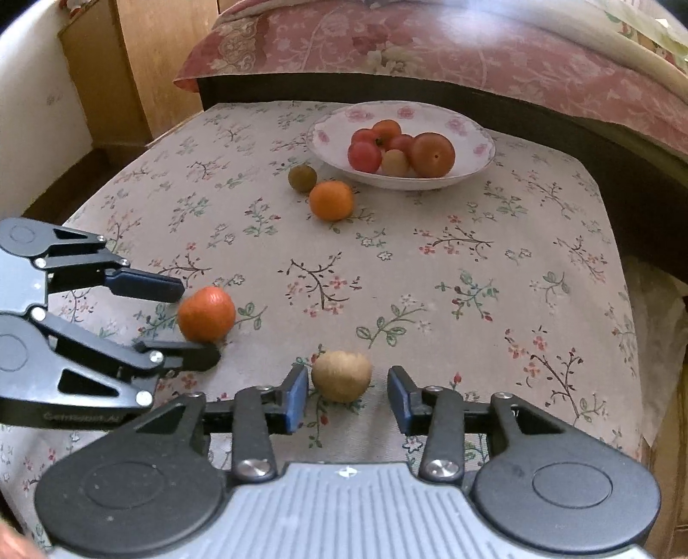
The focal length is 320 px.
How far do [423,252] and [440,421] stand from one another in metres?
0.17

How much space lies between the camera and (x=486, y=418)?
8.9cm

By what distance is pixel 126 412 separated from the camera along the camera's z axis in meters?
0.10

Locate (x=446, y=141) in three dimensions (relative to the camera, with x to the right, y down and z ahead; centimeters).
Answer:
(8.4, -13.4, 24.0)

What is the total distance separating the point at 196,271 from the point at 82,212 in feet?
0.79

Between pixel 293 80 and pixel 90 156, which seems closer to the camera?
pixel 293 80

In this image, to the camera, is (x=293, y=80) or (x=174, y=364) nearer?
(x=174, y=364)

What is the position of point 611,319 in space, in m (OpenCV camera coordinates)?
(0.195, 0.015, 0.177)

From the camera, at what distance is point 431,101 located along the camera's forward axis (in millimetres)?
349

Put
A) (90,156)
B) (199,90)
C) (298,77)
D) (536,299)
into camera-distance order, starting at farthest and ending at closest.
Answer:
1. (90,156)
2. (199,90)
3. (298,77)
4. (536,299)

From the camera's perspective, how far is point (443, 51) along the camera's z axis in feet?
0.97

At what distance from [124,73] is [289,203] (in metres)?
0.80

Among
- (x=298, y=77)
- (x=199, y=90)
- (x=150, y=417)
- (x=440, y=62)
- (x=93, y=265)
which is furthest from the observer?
(x=199, y=90)

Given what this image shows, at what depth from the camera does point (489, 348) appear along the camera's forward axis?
17.7 cm

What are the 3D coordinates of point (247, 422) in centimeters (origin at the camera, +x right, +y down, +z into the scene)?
(-2.5, 3.2, 7.5)

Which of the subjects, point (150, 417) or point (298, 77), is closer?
point (150, 417)

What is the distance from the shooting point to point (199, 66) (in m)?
0.39

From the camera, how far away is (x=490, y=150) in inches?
9.98

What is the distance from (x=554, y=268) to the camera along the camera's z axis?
0.21m

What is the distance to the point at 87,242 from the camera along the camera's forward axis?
147mm

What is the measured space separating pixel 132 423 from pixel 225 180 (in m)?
0.29

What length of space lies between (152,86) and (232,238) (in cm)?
77.6

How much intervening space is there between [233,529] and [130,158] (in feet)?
3.67
